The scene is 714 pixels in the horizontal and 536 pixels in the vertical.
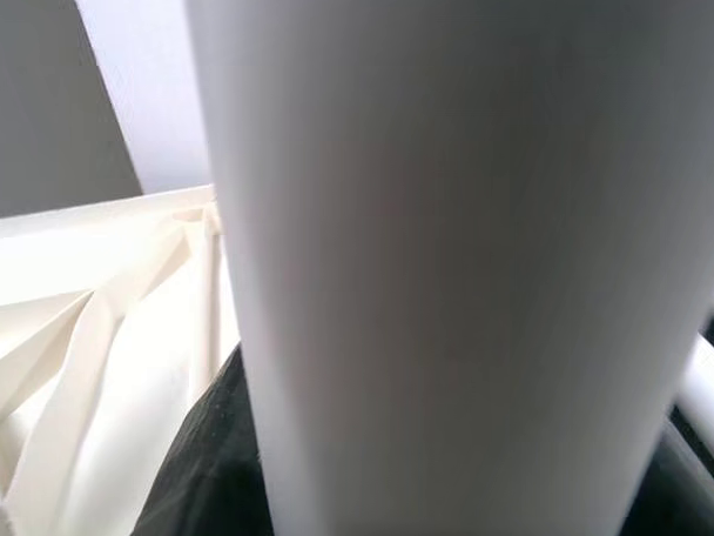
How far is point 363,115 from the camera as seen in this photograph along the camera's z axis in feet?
0.13

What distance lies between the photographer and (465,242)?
42 millimetres

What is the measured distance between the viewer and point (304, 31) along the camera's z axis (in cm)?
3.8

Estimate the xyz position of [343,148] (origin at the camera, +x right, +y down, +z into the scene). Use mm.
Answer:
(-1, -10, 40)

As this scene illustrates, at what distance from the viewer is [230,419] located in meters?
0.06

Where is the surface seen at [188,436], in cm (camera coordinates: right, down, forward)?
(-2.3, 2.3, 6.4)

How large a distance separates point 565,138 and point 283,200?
0.03 m

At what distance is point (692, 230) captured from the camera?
0.144ft

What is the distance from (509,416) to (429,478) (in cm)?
1.2

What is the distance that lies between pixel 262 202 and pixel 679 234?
3.9cm

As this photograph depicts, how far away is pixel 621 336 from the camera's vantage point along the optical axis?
1.85 inches

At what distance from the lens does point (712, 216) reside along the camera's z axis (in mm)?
44

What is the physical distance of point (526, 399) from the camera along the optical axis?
0.158ft

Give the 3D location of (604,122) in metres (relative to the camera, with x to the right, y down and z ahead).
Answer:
(0.020, -0.012, 0.038)

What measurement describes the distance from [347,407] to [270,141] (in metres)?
0.03

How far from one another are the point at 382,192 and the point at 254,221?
15mm

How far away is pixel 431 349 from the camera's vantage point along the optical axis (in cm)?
4.6

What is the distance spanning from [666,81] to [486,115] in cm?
1.4
